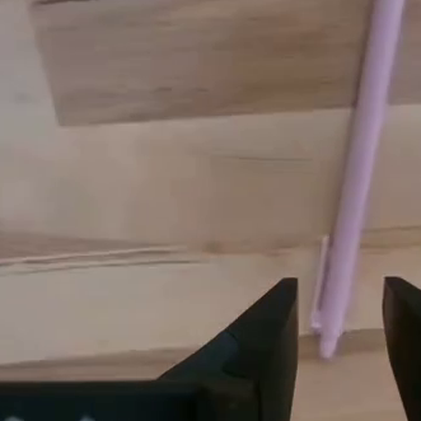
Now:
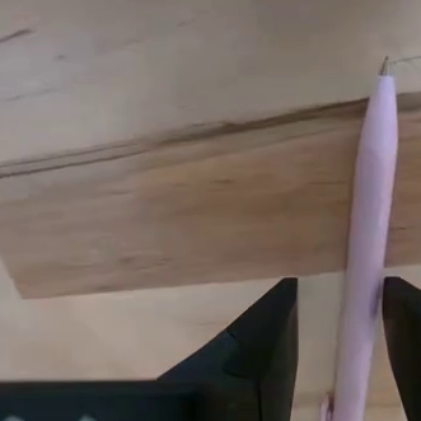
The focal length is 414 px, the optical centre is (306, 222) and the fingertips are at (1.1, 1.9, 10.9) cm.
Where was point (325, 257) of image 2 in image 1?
[337, 92]
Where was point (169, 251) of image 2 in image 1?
[201, 82]
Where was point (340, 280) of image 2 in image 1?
[347, 115]
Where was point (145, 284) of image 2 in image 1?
[175, 114]
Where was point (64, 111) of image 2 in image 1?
out of view
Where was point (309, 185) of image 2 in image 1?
[327, 27]
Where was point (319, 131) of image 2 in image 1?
out of view
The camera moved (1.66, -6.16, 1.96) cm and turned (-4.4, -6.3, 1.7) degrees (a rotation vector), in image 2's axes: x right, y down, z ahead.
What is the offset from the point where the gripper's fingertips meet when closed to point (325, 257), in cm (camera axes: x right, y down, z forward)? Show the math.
Match in image 1: (337, 92)
Lens distortion: small
Corrected for the turn = (337, 92) rotated by (4.4, 6.3, -1.7) degrees = (380, 52)
Parallax in y = 52 - 257 = -205 px
Pixels from centre = 52 - 222 = -170 px
Depth = (focal length × move down - pixels from centre × move ahead) / parallax = (414 × (-6.16) - (-170) × 1.96) / (-205) = (-2550.24 - (-333.2)) / (-205) = -2217.04 / (-205) = 10.8 cm
Right of the camera = (x - centre x) × depth / focal length = (325 - 306) × 10.8 / 414 = 0.5 cm
Down from the camera = (y - centre y) × depth / focal length = (257 - 222) × 10.8 / 414 = 0.9 cm
From the fingertips = (right, down, depth) - fingertips = (0.5, 0.9, 10.8) - (1.1, 1.9, 10.9) = (-0.6, -1.0, -0.1) cm
Is that point where the fingertips would close? yes
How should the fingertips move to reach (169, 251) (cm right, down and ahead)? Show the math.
Match in image 1: (201, 82)
Lens distortion: small
Corrected for the turn = (201, 82) rotated by (4.4, 6.3, -1.7) degrees = (241, 52)
Parallax in y = 52 - 251 = -199 px
Pixels from centre = 52 - 222 = -170 px
Depth = (focal length × move down - pixels from centre × move ahead) / parallax = (414 × (-6.16) - (-170) × 1.96) / (-199) = (-2550.24 - (-333.2)) / (-199) = -2217.04 / (-199) = 11.1 cm
Right of the camera = (x - centre x) × depth / focal length = (169 - 306) × 11.1 / 414 = -3.7 cm
Down from the camera = (y - centre y) × depth / focal length = (251 - 222) × 11.1 / 414 = 0.8 cm
From the fingertips = (right, down, depth) - fingertips = (-3.7, 0.8, 11.1) - (1.1, 1.9, 10.9) = (-4.8, -1.1, 0.2) cm
Is that point where the fingertips would close? maybe
